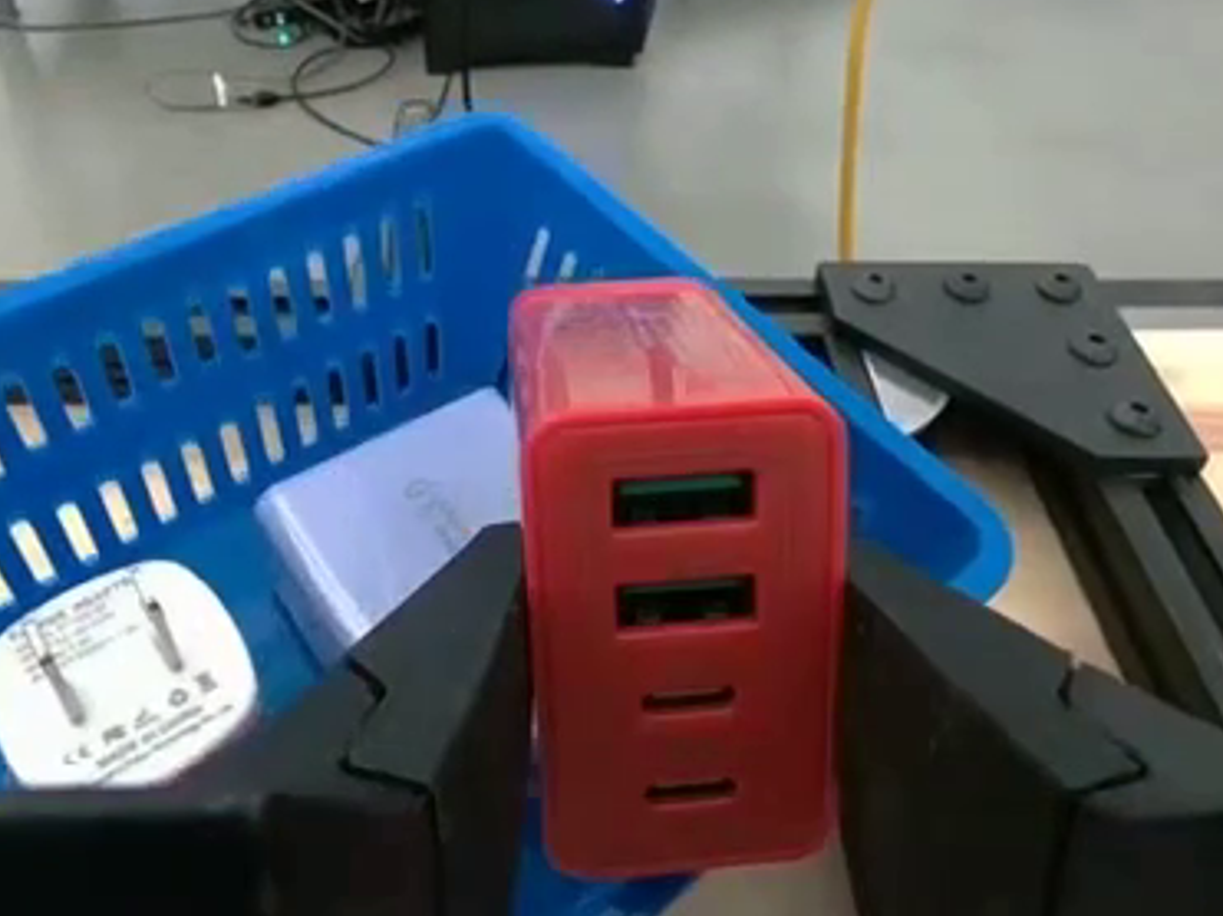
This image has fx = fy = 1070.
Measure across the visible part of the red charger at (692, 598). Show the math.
True span: about 6.0 cm
Endpoints: (670, 281), (711, 866)
Apparent span = sqrt((711 - 670)^2 + (866 - 281)^2) = 586 px
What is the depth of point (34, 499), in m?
0.172
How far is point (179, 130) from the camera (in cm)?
200.0
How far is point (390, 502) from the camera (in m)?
0.168
